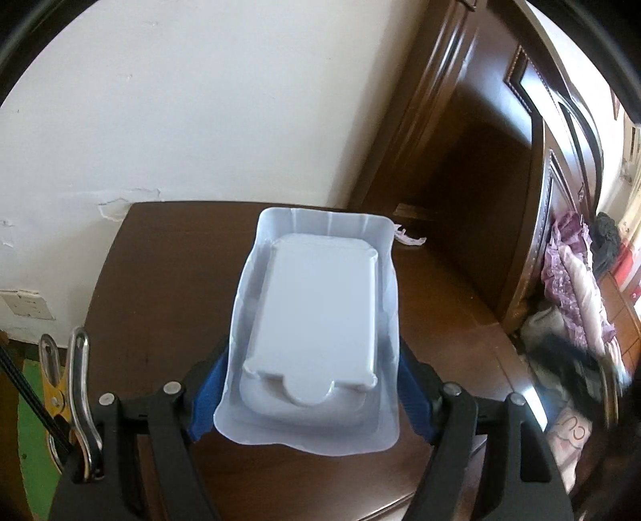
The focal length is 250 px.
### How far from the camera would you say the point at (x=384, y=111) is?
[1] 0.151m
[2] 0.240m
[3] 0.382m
[2] 0.240m

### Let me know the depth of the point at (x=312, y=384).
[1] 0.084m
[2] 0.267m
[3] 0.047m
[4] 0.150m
[1] 0.084m

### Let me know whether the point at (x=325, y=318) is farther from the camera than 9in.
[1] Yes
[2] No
[2] No

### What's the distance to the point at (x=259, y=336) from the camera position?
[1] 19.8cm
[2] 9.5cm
[2] 9.5cm

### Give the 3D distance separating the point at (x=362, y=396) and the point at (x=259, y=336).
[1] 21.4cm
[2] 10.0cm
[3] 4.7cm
[3] 4.7cm

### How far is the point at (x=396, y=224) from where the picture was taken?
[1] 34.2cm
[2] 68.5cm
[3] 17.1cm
[1] 34.2cm

